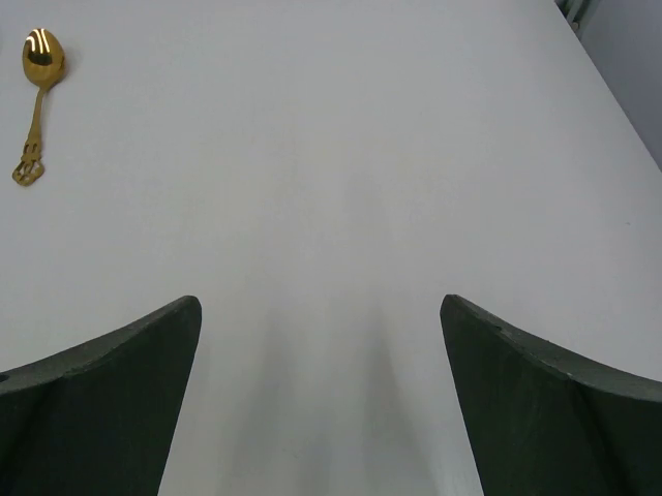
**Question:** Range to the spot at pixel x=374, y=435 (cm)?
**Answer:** 19.8 centimeters

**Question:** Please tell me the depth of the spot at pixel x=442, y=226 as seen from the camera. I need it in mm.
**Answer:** 267 millimeters

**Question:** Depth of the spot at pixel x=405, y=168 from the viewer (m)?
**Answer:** 0.294 meters

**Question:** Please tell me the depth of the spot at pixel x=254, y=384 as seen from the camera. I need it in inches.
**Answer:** 8.3 inches

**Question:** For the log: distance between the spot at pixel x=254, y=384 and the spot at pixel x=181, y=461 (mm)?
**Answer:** 48 millimeters

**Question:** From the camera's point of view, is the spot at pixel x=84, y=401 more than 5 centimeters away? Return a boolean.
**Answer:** true

